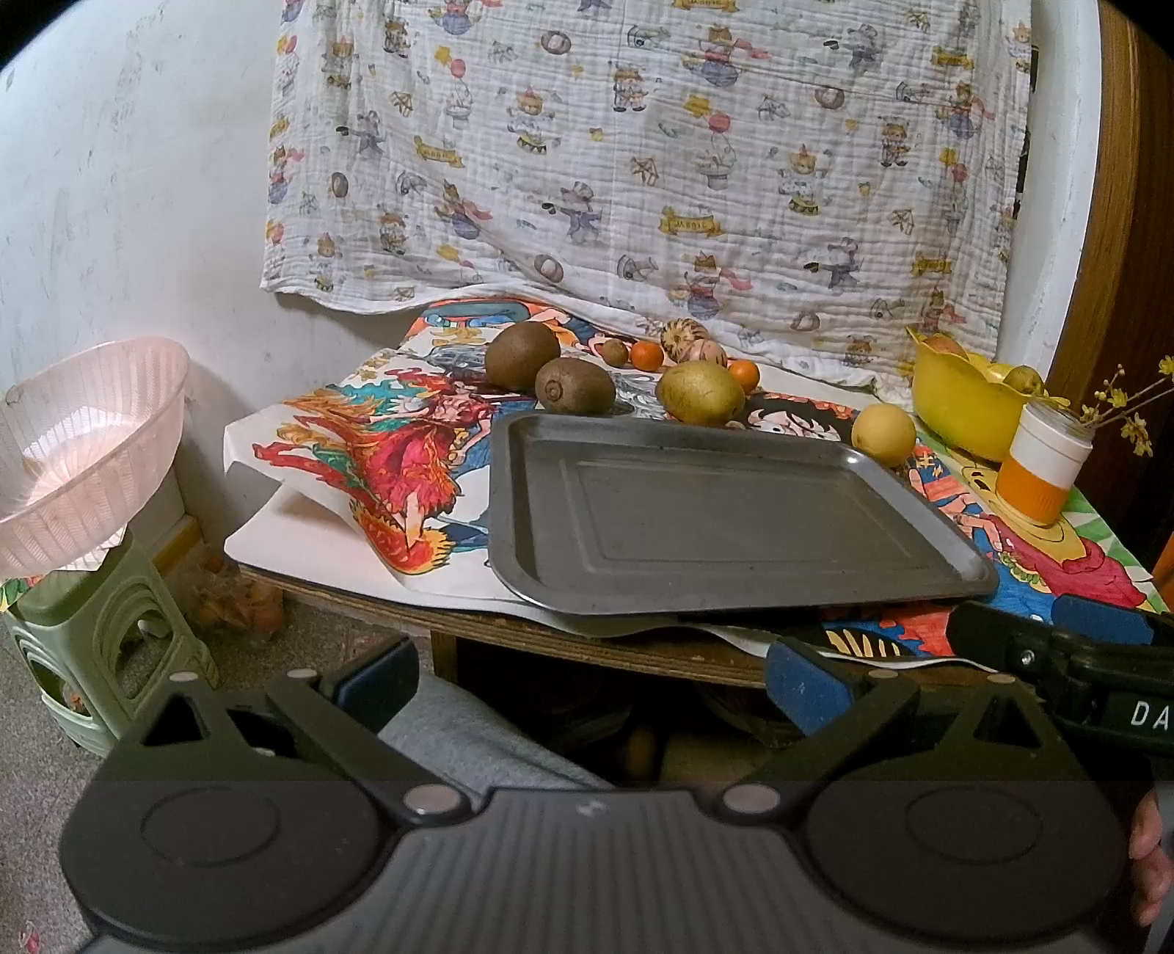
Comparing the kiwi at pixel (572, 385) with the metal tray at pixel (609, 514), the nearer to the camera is the metal tray.
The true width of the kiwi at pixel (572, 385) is 5.9 cm.
